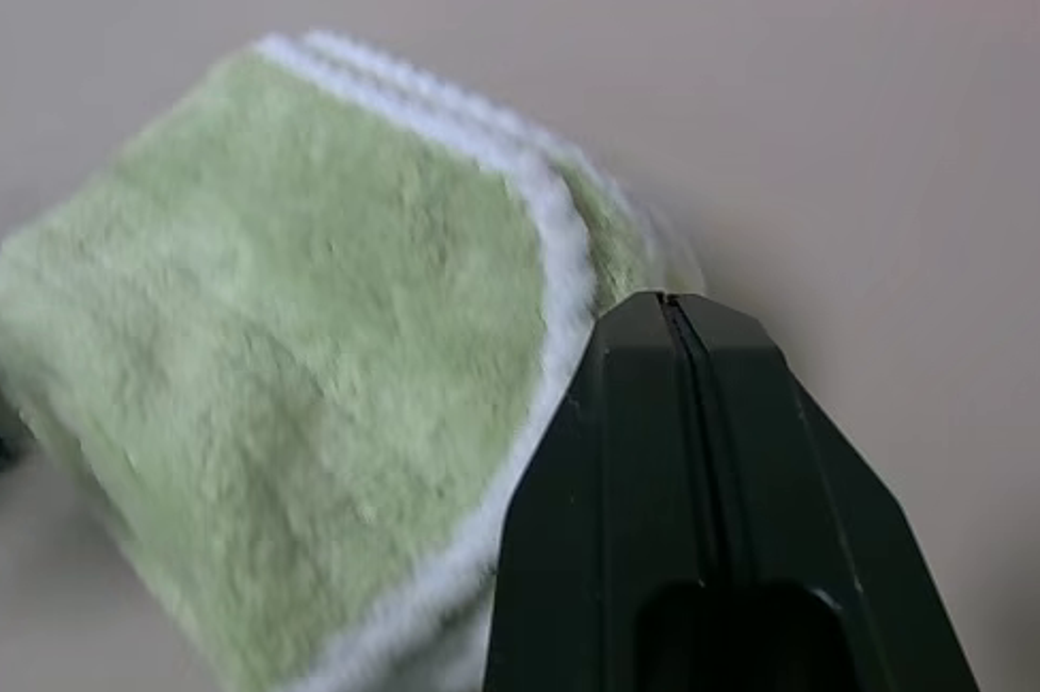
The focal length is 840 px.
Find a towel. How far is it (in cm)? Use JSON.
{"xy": [290, 339], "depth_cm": 15.6}
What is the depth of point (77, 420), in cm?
15.5
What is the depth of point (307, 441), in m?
0.14
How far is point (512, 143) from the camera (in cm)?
16.3
